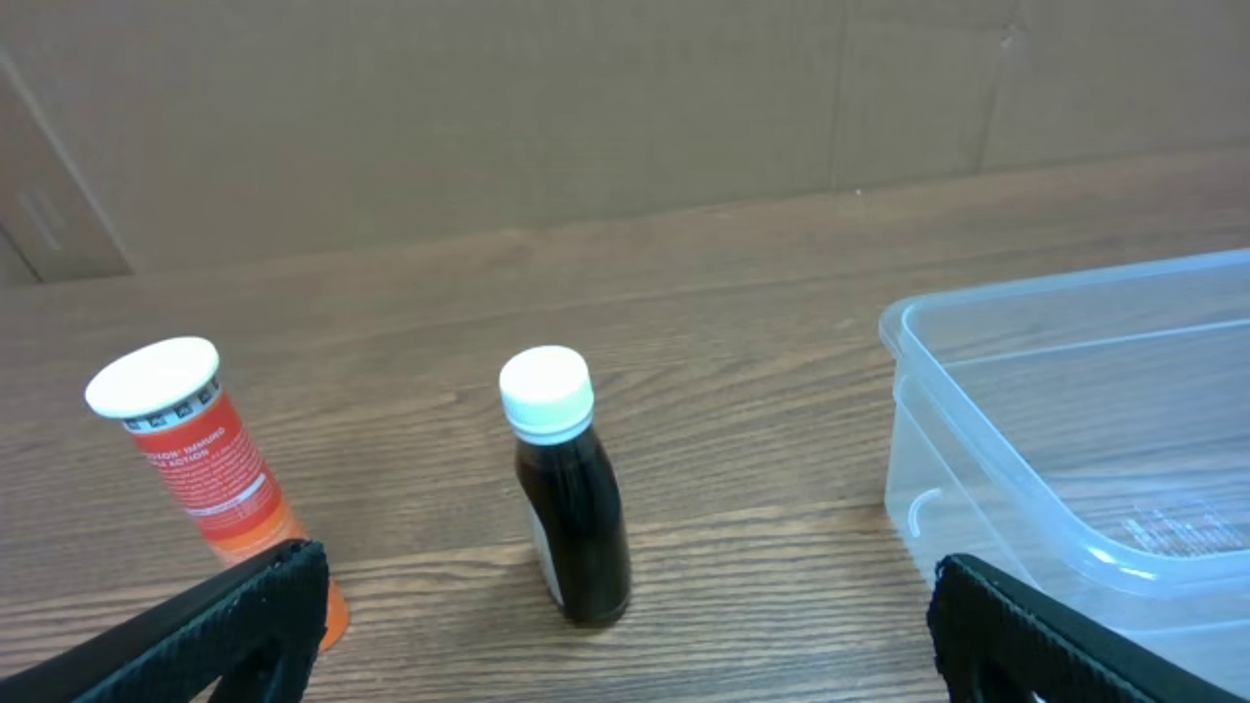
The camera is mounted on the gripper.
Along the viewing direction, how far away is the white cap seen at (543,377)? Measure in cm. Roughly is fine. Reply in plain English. From the lens, the white cap seen at (543,377) is about 21 cm away.
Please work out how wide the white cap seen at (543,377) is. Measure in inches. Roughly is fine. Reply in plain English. The span of the white cap seen at (543,377) from edge to edge is 1 in.
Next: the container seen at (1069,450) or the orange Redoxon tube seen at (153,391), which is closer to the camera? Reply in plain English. Weighing the container seen at (1069,450) against the orange Redoxon tube seen at (153,391) for camera distance, the nearer is the orange Redoxon tube.
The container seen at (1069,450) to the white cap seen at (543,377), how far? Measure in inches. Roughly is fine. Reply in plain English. A straight line from the container seen at (1069,450) to the white cap seen at (543,377) would be 10 in long.
